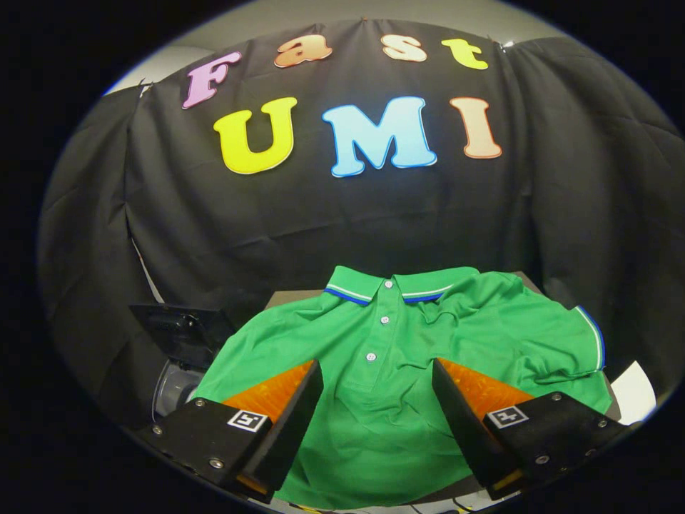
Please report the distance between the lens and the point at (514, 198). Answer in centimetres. It's about 69.1 cm away.
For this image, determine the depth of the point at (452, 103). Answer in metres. Around 0.585 m.
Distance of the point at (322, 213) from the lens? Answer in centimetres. Roughly 80.3 cm from the viewpoint.
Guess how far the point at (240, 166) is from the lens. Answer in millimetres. It's about 742 mm away.
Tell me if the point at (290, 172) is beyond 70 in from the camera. No.
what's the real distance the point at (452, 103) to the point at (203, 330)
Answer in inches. Best guess: 40.4 in.
